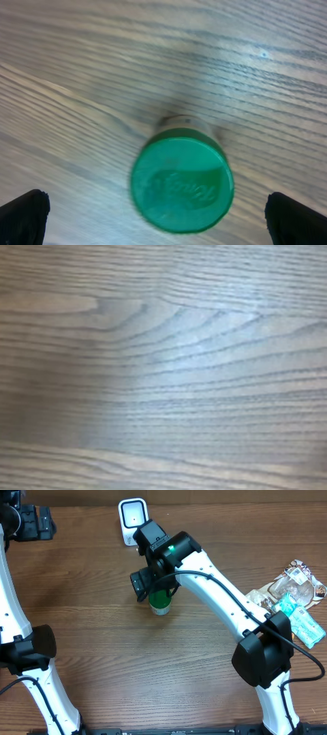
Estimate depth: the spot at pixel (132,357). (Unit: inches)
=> 15.3in
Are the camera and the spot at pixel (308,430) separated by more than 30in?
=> no
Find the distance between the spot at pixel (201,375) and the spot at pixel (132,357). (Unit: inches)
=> 2.3in
